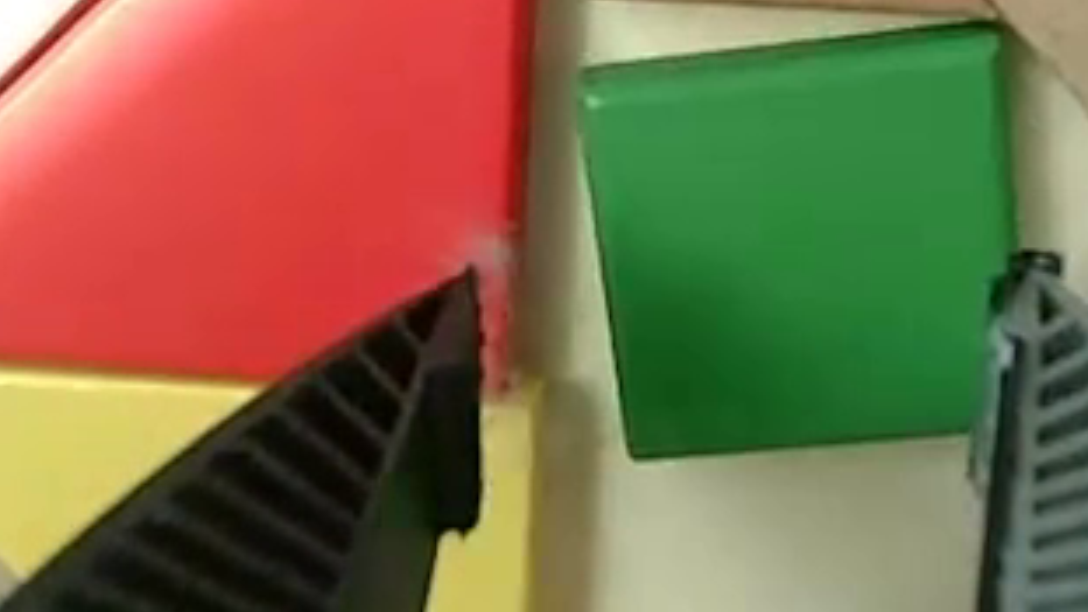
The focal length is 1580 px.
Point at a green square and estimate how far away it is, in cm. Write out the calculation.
Pixel: (799, 201)
Endpoints: (602, 264), (1013, 223)
Size in pixels = √((1013 - 602)² + (264 - 223)²) = 413 px
Actual size ≈ 3.4 cm
Depth = focal length × actual size / size in pixels = 1580 × 3.4 / 413 = 13.0 cm
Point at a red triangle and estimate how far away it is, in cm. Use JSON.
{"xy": [271, 134], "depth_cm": 13.6}
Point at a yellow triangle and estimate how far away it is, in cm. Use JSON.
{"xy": [29, 449], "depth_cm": 14.6}
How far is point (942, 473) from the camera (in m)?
0.15
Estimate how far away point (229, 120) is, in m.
0.14
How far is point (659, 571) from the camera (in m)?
0.15
